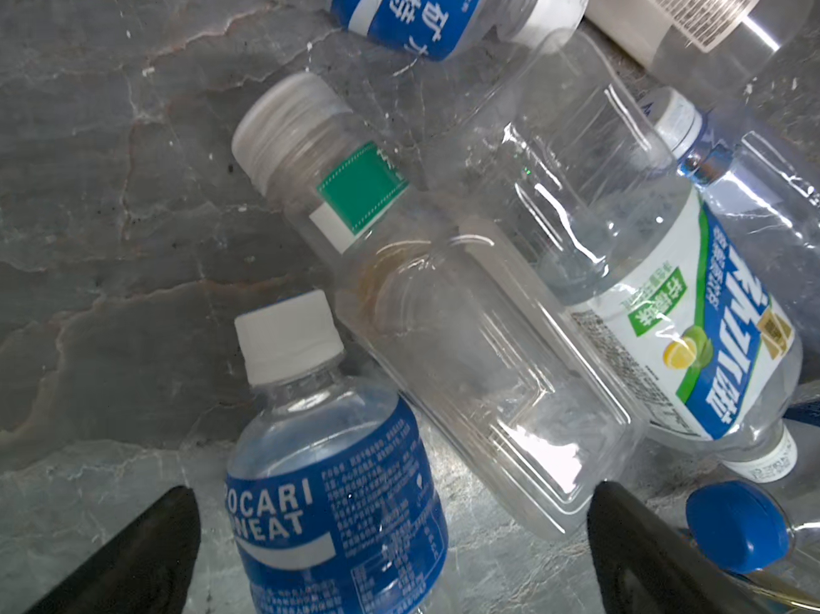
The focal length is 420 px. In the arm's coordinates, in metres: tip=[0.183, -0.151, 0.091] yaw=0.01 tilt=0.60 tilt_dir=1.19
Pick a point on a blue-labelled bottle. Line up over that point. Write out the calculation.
Blue-labelled bottle: at (332, 498)
Going straight down, the gripper lands at: (372, 479)
Gap right in the image ≈ -0.011 m
Gap up in the image ≈ -0.003 m
Image right, in the arm's axes = (cos(yaw), sin(yaw)) = (cos(0.01), sin(0.01)) = (1.000, 0.010)
Image up, in the arm's axes = (-sin(yaw), cos(yaw)) = (-0.010, 1.000)
Move = gap right · image right + gap up · image up = -0.011 · (1.000, 0.010) + (-0.003) · (-0.010, 1.000) = (-0.011, -0.003) m
Goal = tip + move = (0.183, -0.151) + (-0.011, -0.003) = (0.172, -0.154) m
Length of the move = √((-0.011)² + (-0.003)²) = 0.011 m
Lined up already (within 0.02 m)? 0.011 < 0.02, so yes
